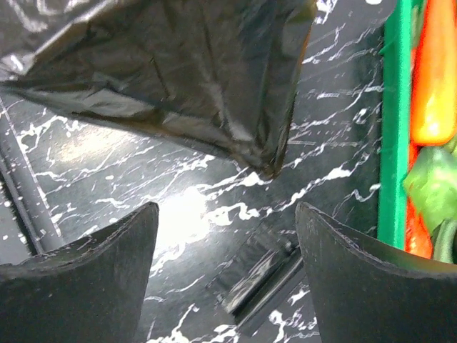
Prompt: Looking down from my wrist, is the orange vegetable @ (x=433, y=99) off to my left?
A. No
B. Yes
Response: A

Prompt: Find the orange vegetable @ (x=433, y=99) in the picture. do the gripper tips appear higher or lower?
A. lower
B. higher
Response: A

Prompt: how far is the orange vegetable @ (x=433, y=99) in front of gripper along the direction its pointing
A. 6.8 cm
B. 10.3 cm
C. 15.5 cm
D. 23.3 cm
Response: C

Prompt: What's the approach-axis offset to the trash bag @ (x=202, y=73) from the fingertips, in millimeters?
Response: 16 mm

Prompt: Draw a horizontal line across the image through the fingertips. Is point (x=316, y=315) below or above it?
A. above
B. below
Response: B

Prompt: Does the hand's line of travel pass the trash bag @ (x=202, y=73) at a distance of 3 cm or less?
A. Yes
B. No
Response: B

